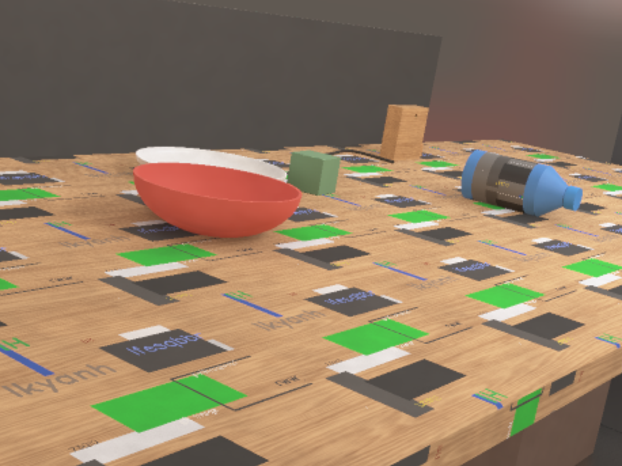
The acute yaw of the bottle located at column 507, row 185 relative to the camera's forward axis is 59°.
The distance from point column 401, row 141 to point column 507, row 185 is 334 millimetres.
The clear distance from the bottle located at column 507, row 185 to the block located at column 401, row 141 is 235 millimetres.
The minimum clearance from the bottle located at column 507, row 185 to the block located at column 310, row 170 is 186 millimetres.
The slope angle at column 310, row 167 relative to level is 90°.
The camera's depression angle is 13°.
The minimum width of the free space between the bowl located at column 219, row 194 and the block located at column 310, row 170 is 185 millimetres.
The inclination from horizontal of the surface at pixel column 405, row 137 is 90°.
